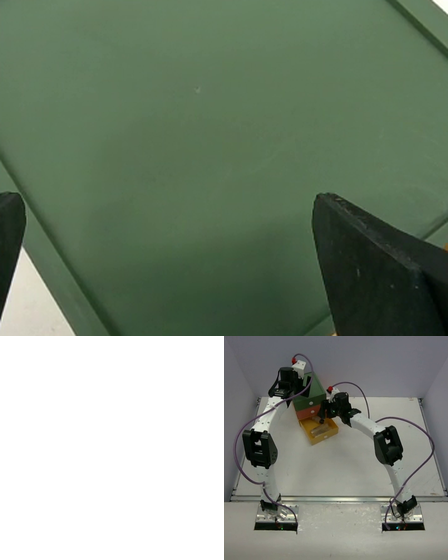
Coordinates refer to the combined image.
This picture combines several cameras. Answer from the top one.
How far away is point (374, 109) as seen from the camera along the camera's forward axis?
185mm

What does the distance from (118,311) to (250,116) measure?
8.7 centimetres

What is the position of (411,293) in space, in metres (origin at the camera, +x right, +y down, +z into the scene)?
(0.032, 0.022, 0.089)

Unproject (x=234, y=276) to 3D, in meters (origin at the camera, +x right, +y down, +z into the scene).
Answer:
(0.003, 0.038, 0.178)

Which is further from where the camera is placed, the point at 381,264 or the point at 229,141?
the point at 229,141

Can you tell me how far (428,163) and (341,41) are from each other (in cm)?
5.6

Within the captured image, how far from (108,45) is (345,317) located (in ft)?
0.46

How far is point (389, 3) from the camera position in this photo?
0.19 meters

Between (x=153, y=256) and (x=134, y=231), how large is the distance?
0.01 meters

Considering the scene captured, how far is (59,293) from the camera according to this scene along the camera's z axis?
0.18 metres

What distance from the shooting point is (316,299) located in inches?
6.84

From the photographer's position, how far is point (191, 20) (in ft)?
0.65

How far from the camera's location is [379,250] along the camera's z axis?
0.10m

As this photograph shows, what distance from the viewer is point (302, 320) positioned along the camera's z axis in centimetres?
17.3

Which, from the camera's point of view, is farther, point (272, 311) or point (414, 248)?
point (272, 311)

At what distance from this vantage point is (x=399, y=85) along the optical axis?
18.5 cm
